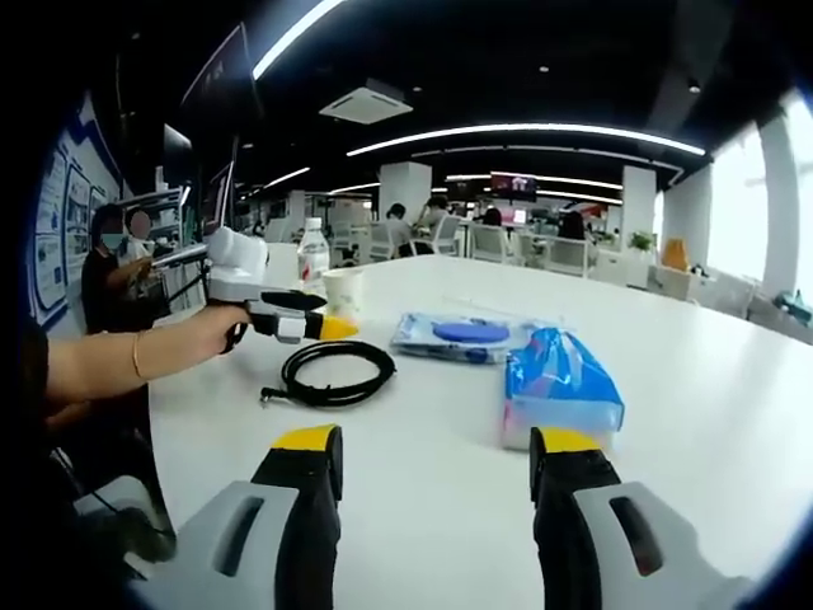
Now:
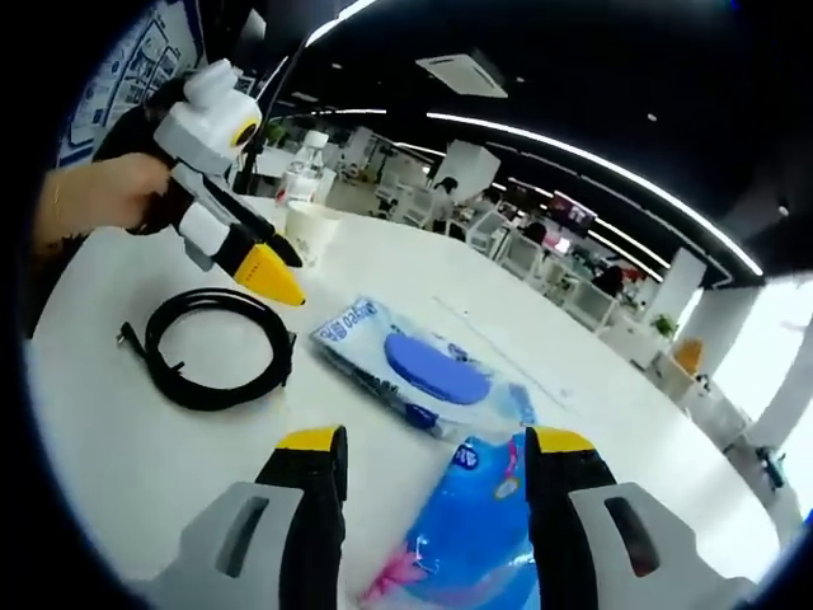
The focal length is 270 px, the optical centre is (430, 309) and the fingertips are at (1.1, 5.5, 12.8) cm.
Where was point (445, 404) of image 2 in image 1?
[488, 343]
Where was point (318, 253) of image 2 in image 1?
[359, 300]
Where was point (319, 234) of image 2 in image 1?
[355, 287]
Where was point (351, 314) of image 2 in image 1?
[405, 324]
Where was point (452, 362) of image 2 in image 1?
[478, 326]
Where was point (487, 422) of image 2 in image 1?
[516, 343]
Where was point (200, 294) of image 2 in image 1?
[304, 351]
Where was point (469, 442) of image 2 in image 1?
[510, 351]
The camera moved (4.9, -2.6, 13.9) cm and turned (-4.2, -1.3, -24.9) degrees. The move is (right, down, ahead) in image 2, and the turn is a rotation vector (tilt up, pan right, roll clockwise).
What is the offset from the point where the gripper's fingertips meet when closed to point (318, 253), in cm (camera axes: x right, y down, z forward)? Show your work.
Same point in image 1: (359, 300)
Lens distortion: too large to triangulate
Estimated depth ≈ 30.1 cm
Right of the camera ≈ -13.6 cm
Down from the camera ≈ -6.8 cm
Offset = (right, down, depth) - fingertips = (-13.6, -6.8, 30.1) - (1.1, 5.5, 12.8) = (-14.7, -12.3, 17.3) cm
Between the fingers? no
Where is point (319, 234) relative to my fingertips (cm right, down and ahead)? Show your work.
Same point in image 1: (355, 287)
Lens distortion: too large to triangulate
Estimated depth ≈ 28.7 cm
Right of the camera ≈ -12.9 cm
Down from the camera ≈ -8.8 cm
Offset = (right, down, depth) - fingertips = (-12.9, -8.8, 28.7) - (1.1, 5.5, 12.8) = (-14.0, -14.3, 15.9) cm
Between the fingers? no
